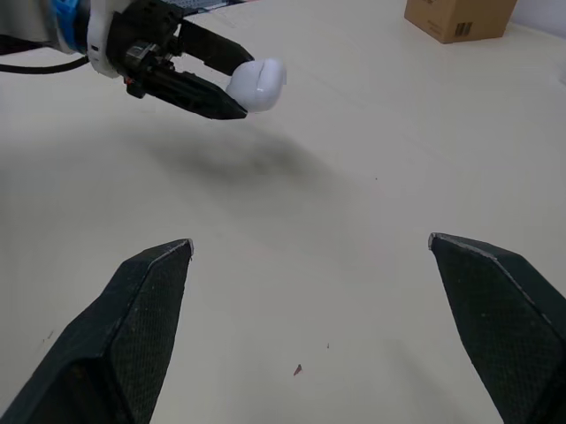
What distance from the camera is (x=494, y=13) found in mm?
506

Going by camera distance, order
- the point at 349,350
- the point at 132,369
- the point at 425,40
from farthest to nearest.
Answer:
the point at 425,40
the point at 349,350
the point at 132,369

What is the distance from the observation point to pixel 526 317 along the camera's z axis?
63mm

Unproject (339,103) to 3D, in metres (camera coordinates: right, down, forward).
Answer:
(0.063, -0.128, 0.400)

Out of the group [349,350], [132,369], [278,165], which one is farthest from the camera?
[278,165]

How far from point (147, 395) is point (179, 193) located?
0.24 metres

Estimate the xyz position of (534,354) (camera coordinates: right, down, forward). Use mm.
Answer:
(45, 25, 62)

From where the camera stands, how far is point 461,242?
8.9cm

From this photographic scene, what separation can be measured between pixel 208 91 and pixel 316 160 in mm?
121

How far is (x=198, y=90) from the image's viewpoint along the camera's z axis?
0.817 ft

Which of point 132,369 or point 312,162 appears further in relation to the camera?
point 312,162

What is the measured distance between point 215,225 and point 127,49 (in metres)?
0.14

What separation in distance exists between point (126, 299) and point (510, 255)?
0.08 metres

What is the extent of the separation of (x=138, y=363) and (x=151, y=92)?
24.0 cm

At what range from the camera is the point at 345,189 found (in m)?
0.30

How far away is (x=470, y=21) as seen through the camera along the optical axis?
510 mm

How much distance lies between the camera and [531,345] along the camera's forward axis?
62 mm

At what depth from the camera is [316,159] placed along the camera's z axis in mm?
327

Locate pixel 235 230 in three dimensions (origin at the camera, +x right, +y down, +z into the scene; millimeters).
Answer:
(-37, 13, 263)

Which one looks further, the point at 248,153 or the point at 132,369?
the point at 248,153

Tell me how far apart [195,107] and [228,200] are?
78 mm

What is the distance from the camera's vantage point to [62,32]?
0.832ft

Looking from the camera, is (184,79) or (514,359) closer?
(514,359)
